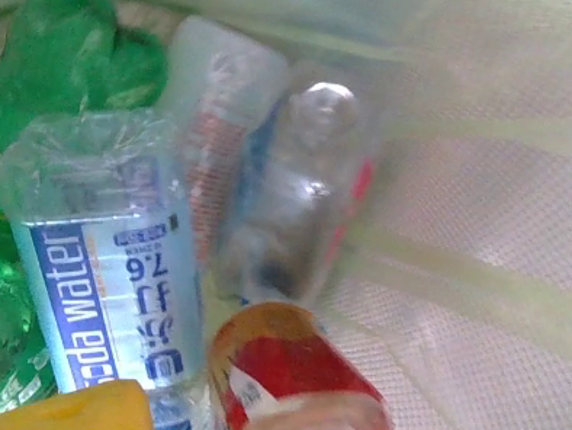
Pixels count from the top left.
Up/down to aim the fingers at the red-labelled bottle at (301, 422) (camera frame): down
lateral correction for the red-labelled bottle at (301, 422): left: 2 centimetres
the red-labelled bottle at (301, 422) ahead of fingertips along the approach axis: 6 centimetres
